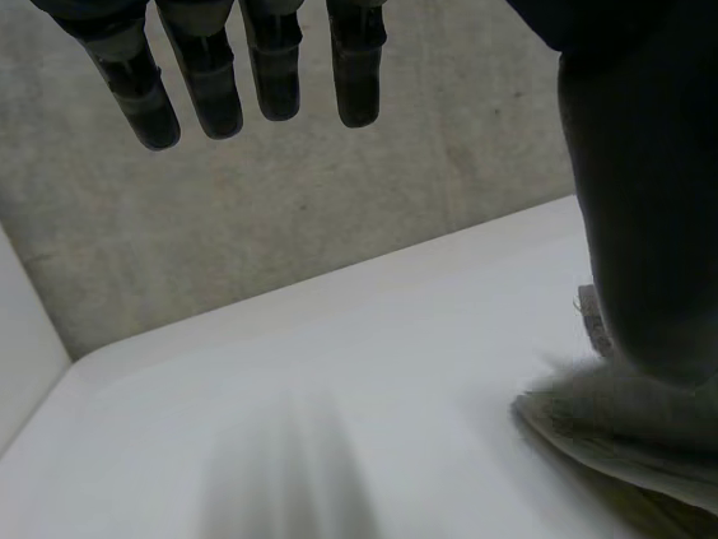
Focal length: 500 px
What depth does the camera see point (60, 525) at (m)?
0.326 m
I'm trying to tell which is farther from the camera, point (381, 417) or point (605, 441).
point (381, 417)
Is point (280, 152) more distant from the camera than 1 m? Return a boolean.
false
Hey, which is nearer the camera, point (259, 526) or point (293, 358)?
point (259, 526)
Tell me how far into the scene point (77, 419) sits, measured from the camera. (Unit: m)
0.478 m
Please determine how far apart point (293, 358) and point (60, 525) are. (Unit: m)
0.216 m
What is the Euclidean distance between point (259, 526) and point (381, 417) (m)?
0.107 m
